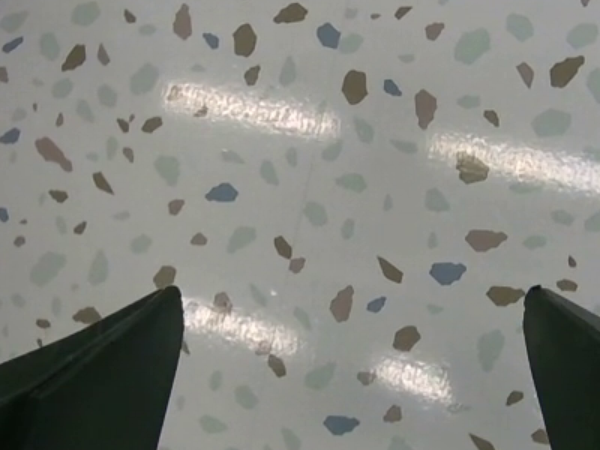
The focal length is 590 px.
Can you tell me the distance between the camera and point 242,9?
0.343 metres

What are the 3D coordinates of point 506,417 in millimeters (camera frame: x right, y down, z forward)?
(108, 101, 298)

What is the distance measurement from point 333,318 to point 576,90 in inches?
6.92

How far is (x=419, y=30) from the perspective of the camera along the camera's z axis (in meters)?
0.314

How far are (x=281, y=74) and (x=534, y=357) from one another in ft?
0.789

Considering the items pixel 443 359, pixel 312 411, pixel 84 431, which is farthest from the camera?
pixel 312 411

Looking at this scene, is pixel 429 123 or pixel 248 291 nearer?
pixel 429 123

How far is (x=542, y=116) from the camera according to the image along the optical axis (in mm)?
295

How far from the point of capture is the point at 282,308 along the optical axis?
334 millimetres

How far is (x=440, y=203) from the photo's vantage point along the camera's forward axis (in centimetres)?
31.0

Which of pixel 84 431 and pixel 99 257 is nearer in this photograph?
pixel 84 431

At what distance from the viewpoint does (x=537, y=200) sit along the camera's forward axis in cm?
29.5

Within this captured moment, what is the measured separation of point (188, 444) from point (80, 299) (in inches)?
4.32

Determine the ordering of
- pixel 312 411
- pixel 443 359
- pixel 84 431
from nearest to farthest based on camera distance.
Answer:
1. pixel 84 431
2. pixel 443 359
3. pixel 312 411

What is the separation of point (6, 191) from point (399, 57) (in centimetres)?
25.7

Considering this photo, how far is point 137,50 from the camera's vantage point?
363mm

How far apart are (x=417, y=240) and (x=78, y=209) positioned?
207 millimetres

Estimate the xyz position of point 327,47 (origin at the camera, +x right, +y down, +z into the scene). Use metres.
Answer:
(0.016, -0.099, 0.329)

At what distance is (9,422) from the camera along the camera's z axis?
0.261 ft

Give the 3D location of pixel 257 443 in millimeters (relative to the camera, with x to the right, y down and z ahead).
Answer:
(-24, 124, 337)

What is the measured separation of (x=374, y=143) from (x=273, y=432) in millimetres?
172

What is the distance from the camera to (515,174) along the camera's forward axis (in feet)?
0.980

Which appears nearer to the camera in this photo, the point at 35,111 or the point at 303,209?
the point at 303,209
